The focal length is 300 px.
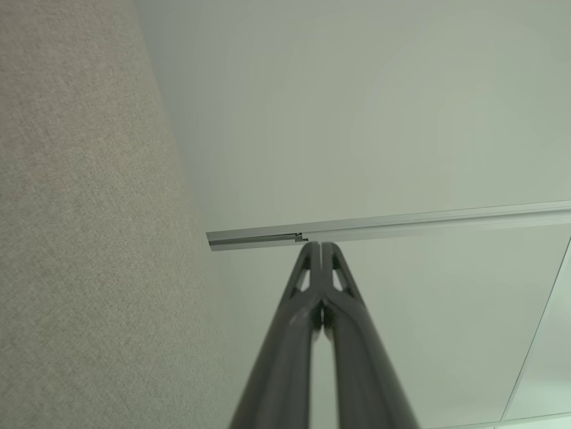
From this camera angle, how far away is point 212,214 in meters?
0.763

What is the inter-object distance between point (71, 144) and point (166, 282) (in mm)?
144

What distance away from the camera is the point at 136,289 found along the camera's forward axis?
258 millimetres

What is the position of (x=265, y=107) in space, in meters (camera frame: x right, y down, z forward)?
(-0.040, -0.220, 0.646)

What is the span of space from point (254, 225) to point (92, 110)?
1.794 ft

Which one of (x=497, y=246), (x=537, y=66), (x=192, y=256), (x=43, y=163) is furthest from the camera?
(x=497, y=246)

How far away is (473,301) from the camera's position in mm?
861

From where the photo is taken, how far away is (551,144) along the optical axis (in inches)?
24.95

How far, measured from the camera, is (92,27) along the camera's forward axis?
25.8 cm

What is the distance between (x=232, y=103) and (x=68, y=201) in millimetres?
490

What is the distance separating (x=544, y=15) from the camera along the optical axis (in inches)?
20.57

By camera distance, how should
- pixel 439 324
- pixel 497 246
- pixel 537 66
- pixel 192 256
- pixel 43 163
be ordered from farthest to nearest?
pixel 439 324
pixel 497 246
pixel 537 66
pixel 192 256
pixel 43 163

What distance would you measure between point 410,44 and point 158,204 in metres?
0.553

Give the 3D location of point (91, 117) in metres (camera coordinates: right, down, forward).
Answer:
(-0.140, -0.070, 0.240)

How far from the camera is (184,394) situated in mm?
303

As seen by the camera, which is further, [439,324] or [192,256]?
[439,324]

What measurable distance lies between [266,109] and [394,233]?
1.439 feet

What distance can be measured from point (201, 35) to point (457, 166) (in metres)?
0.606

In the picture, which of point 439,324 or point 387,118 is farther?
point 439,324

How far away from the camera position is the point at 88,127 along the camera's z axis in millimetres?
236

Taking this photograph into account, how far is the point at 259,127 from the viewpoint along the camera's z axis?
0.663 m

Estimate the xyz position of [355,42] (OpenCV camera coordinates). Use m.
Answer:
(0.134, -0.331, 0.581)

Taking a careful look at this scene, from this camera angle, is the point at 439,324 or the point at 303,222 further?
the point at 439,324
